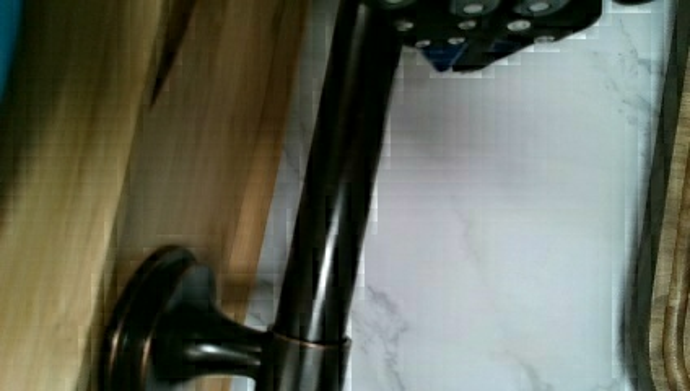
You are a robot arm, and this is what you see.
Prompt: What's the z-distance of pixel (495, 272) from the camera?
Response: It's 22.2 cm away.

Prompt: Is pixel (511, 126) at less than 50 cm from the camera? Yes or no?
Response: Yes.

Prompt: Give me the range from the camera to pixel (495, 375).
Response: Roughly 22.0 cm from the viewpoint.

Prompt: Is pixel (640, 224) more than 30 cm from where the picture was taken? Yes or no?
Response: No.

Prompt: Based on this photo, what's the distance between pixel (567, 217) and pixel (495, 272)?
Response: 3.9 cm

